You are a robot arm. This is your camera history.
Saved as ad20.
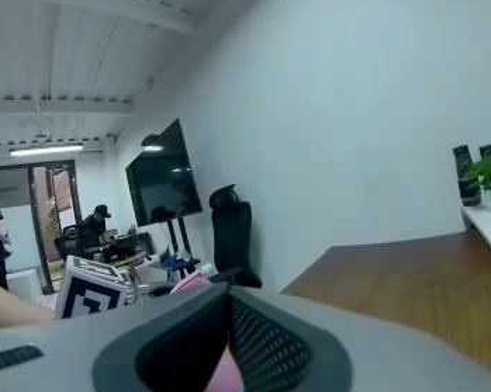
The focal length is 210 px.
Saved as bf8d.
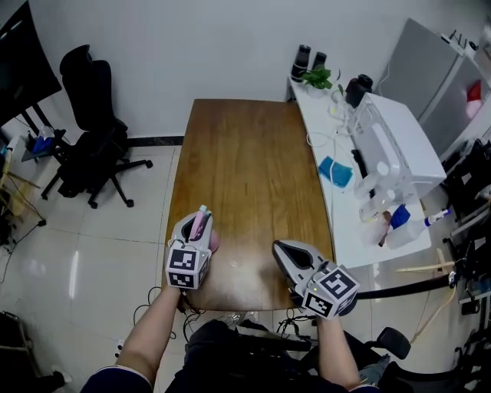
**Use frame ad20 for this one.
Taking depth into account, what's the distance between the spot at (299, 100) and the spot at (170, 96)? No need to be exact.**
roughly 1.5 m

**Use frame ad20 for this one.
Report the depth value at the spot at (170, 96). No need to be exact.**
roughly 2.1 m

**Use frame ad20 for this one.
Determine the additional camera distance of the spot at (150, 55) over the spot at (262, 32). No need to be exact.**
roughly 0.8 m

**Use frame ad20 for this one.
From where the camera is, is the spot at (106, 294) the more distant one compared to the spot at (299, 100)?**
no

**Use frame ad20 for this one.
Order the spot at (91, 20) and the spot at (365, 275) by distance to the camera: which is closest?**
the spot at (365, 275)

